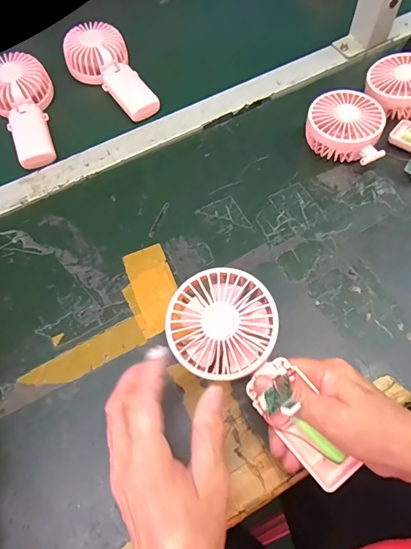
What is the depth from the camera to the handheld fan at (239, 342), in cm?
29.3
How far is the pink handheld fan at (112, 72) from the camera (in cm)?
53.5
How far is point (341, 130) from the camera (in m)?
0.463
